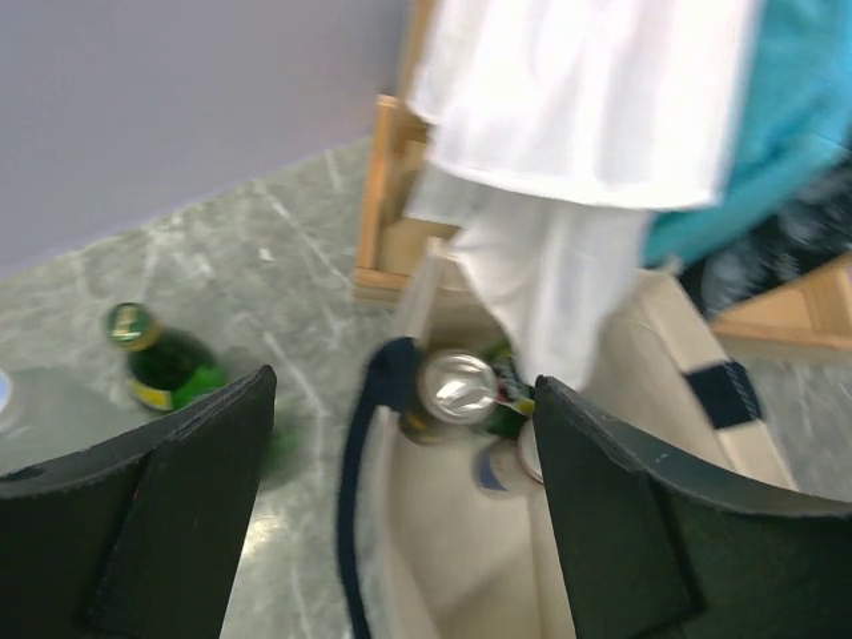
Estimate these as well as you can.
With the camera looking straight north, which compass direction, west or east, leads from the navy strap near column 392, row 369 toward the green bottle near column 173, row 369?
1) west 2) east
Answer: 1
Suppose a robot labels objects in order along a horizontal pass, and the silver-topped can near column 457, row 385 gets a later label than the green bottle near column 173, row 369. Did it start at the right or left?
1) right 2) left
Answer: 2
